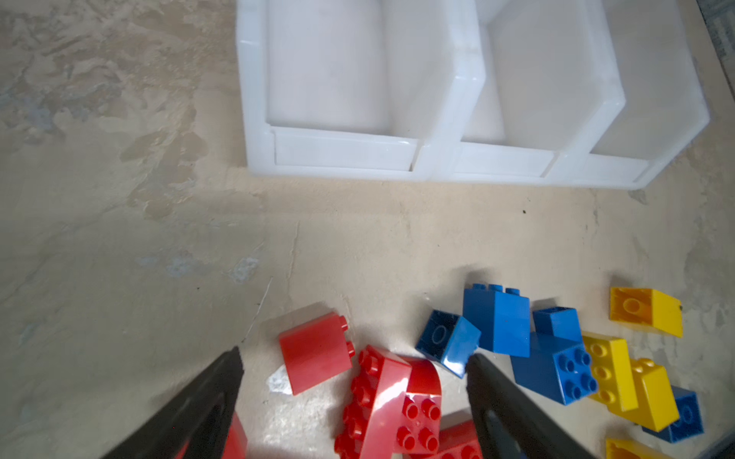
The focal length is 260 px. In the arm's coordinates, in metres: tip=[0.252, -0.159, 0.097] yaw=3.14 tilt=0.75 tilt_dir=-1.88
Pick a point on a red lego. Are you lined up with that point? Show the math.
Red lego: pixel (317, 351)
Going straight down, the gripper lands at: (322, 338)
Gap right in the image ≈ -0.002 m
Gap up in the image ≈ -0.007 m
Image right, in the arm's axes = (cos(yaw), sin(yaw)) = (cos(3.14), sin(3.14)) = (-1.000, 0.002)
Image up, in the arm's axes = (-sin(yaw), cos(yaw)) = (-0.002, -1.000)
Move = gap right × image right + gap up × image up = -0.002 × (-1.000, 0.002) + (-0.007) × (-0.002, -1.000) = (0.002, 0.007) m
Target = tip + move = (0.252, -0.159) + (0.002, 0.007) = (0.254, -0.152) m
Distance to move = √(0.002² + 0.007²) = 0.007 m
Lined up (within 0.02 m)? 0.007 < 0.02, so yes
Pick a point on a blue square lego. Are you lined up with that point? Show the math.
Blue square lego: pixel (450, 337)
Going straight down, the gripper lands at: (322, 338)
Gap right in the image ≈ 0.086 m
Gap up in the image ≈ -0.003 m
Image right, in the arm's axes = (cos(yaw), sin(yaw)) = (cos(3.14), sin(3.14)) = (-1.000, 0.002)
Image up, in the arm's axes = (-sin(yaw), cos(yaw)) = (-0.002, -1.000)
Move = gap right × image right + gap up × image up = 0.086 × (-1.000, 0.002) + (-0.003) × (-0.002, -1.000) = (-0.086, 0.003) m
Target = tip + move = (0.252, -0.159) + (-0.086, 0.003) = (0.166, -0.156) m
Distance to move = √((-0.086)² + 0.003²) = 0.086 m
Lined up (within 0.02 m)? 0.086 ≥ 0.02, so no
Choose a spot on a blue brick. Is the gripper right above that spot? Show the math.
Blue brick: pixel (496, 311)
Going straight down, the gripper lands at: (322, 338)
Gap right in the image ≈ 0.119 m
Gap up in the image ≈ 0.012 m
Image right, in the arm's axes = (cos(yaw), sin(yaw)) = (cos(3.14), sin(3.14)) = (-1.000, 0.002)
Image up, in the arm's axes = (-sin(yaw), cos(yaw)) = (-0.002, -1.000)
Move = gap right × image right + gap up × image up = 0.119 × (-1.000, 0.002) + 0.012 × (-0.002, -1.000) = (-0.119, -0.012) m
Target = tip + move = (0.252, -0.159) + (-0.119, -0.012) = (0.133, -0.171) m
Distance to move = √((-0.119)² + (-0.012)²) = 0.120 m
Lined up (within 0.02 m)? 0.120 ≥ 0.02, so no
